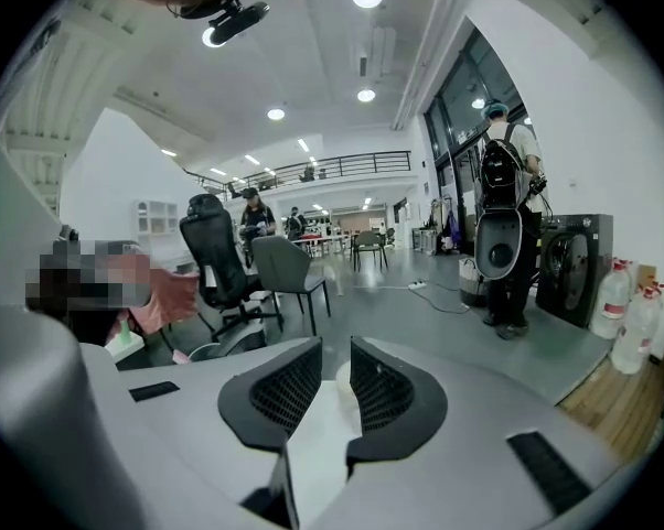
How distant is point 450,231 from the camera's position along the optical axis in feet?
11.610

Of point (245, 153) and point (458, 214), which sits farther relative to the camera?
point (245, 153)

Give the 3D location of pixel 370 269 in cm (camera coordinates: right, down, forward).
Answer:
(75.7, 9.0, 325.5)

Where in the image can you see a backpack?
(501, 166)

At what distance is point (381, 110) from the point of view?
417.6cm

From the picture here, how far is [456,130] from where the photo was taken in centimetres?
270.7

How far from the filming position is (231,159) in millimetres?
5422

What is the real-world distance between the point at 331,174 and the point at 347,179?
714 millimetres

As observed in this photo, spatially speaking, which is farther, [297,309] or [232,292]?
[297,309]

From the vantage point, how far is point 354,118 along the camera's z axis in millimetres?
4549

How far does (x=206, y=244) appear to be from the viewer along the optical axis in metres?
0.963

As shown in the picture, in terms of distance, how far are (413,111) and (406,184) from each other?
8.102ft

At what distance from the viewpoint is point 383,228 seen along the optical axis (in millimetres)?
6474

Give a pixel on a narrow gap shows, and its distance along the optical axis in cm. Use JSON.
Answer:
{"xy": [335, 363], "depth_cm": 96.1}

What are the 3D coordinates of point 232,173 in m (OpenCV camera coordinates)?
(-4.190, -3.796, 5.773)

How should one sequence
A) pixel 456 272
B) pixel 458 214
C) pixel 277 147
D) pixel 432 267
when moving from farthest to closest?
pixel 277 147
pixel 458 214
pixel 432 267
pixel 456 272

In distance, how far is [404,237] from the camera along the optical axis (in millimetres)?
5653

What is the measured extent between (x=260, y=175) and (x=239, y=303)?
622.8cm

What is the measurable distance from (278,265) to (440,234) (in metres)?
4.192
